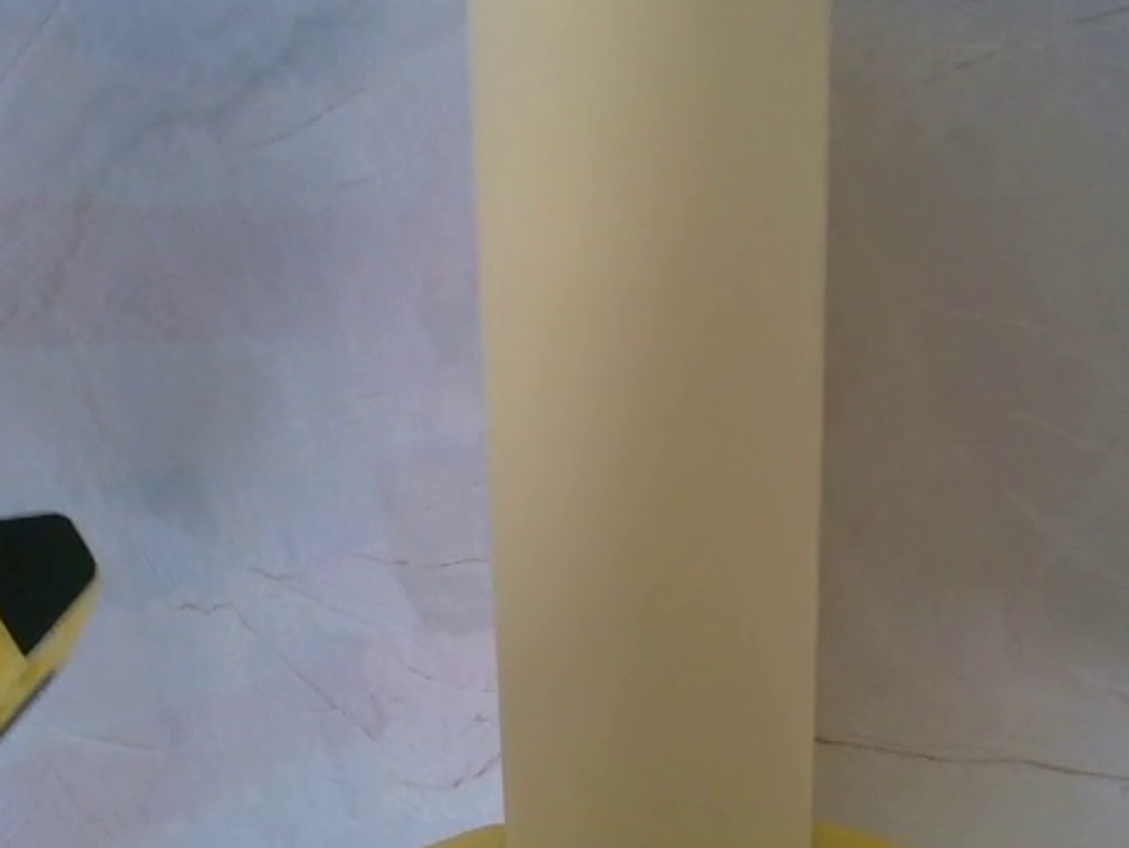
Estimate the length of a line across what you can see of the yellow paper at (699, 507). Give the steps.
Actual span ≈ 2.1 cm
Opposite edges: (494, 507), (817, 507)
Apparent span = 817 − 494 = 323 px
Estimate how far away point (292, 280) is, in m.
0.20
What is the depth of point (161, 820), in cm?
29.5
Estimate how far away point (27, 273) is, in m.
0.29
